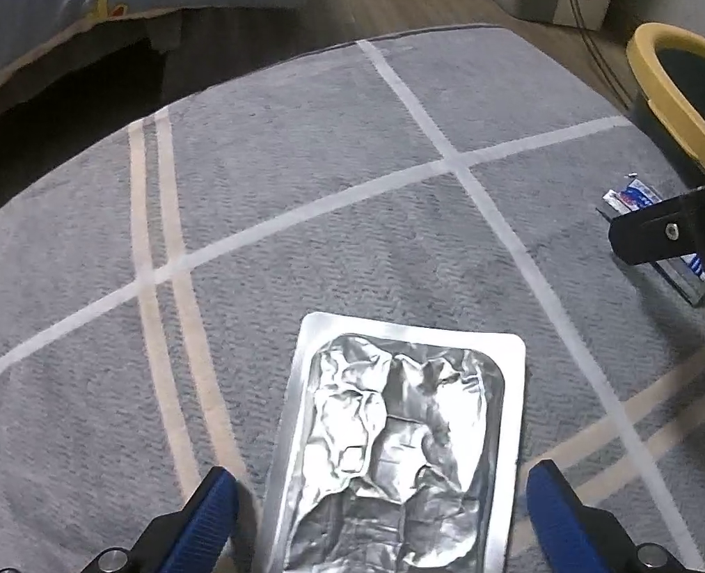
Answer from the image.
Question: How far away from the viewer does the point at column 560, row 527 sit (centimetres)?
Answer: ~7.8 cm

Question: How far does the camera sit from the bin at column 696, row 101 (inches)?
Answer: ~9.9 in

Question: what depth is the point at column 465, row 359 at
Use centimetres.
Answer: ~12.8 cm

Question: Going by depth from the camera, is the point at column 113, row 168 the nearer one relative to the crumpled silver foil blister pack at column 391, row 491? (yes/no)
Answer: no

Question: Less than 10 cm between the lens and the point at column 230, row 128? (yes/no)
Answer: no

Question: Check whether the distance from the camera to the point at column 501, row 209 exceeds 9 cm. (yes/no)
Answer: yes

